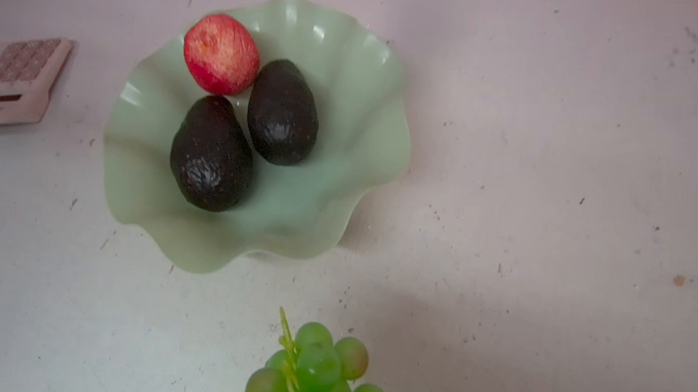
> In this image, is the apple near x=219, y=47 narrower than 3 cm?
A. Yes
B. No
B
> Please tell me the depth of the apple near x=219, y=47 as seen from the camera.
A. 27.4 cm
B. 57.9 cm
A
